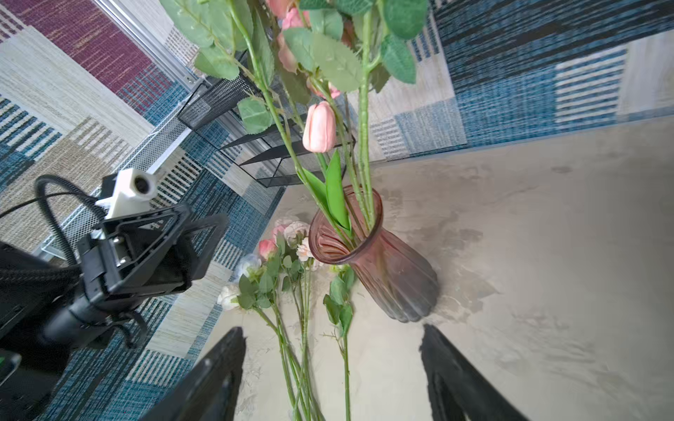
Prompt: Sideways bump of the dark red ribbed vase with the gripper: trailing edge is left or right, camera view?
Response: Left

Prompt: Suppose the picture were reflected as in a mirror. Where would the gripper sit relative to the dark red ribbed vase, right or left?
Response: Right

